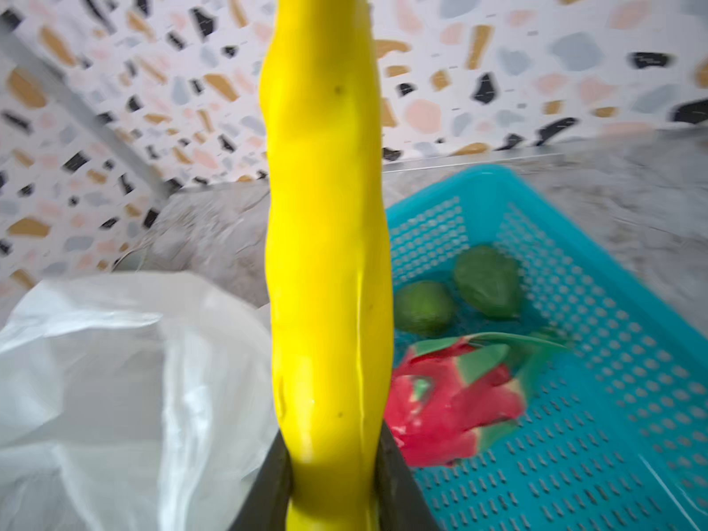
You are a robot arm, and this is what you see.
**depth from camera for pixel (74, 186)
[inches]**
24.1 in

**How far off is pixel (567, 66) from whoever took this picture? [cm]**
38.8 cm

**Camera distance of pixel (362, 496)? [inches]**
2.8 in

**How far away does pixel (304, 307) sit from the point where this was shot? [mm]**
66 mm

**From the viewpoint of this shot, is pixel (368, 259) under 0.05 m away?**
no

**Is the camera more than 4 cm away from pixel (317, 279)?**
yes

